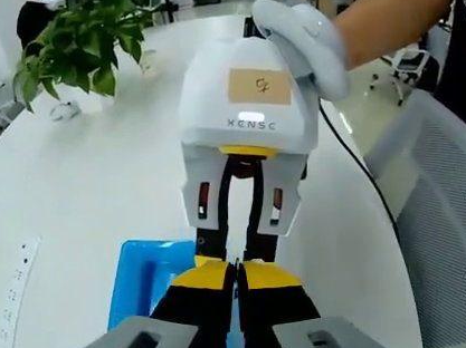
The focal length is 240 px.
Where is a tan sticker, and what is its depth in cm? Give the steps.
Pixel: (265, 87)
Endpoints: (229, 85), (291, 87)
Apparent size = √((291 - 229)² + (87 - 85)²) = 62 px
True size ≈ 2.5 cm
Depth = focal length · true size / apparent size = 240 · 2.5 / 62 = 9.7 cm
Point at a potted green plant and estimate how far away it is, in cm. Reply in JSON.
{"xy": [74, 54], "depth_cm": 40.3}
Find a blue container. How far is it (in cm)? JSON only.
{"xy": [148, 266], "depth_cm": 26.4}
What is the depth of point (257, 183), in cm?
16.2
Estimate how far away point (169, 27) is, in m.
1.35
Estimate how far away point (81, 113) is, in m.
0.59
